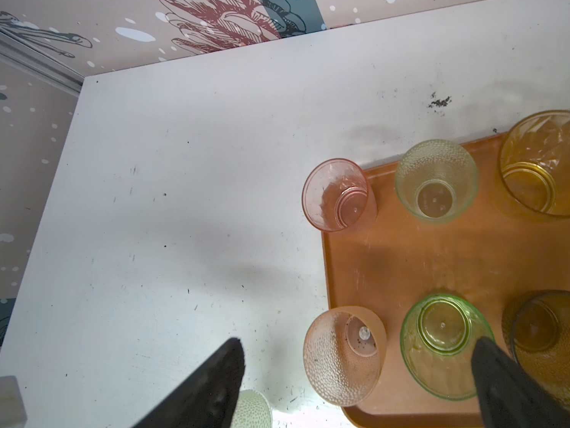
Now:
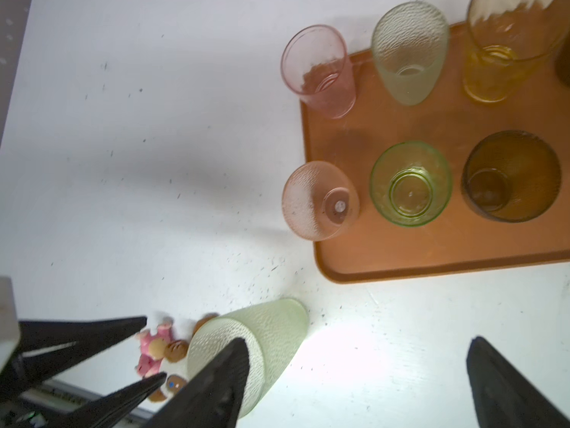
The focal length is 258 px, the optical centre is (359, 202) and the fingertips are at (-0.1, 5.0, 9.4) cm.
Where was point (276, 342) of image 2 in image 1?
out of view
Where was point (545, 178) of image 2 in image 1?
out of view
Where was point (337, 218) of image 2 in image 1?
[362, 347]
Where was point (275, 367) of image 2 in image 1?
out of view
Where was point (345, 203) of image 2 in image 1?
[370, 331]
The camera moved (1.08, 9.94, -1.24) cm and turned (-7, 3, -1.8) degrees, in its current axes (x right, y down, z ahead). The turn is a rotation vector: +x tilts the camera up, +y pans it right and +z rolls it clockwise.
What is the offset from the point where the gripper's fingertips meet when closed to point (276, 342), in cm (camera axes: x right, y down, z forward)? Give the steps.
Same point in image 1: out of view, so can't triangulate
Depth: about 23.8 cm
Right of the camera: about -7.7 cm
Down from the camera: about 12.1 cm
Offset = (right, down, depth) - fingertips = (-7.7, 12.1, 23.8) - (-0.1, 5.0, 9.4) = (-7.6, 7.1, 14.4) cm
Is that point where the fingertips would close? no
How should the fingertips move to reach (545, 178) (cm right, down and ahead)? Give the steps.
Same point in image 1: out of view, so can't triangulate
Depth: about 22.1 cm
Right of the camera: about 16.0 cm
Down from the camera: about -1.9 cm
Offset = (right, down, depth) - fingertips = (16.0, -1.9, 22.1) - (-0.1, 5.0, 9.4) = (16.1, -6.9, 12.7) cm
Is that point where the fingertips would close? no
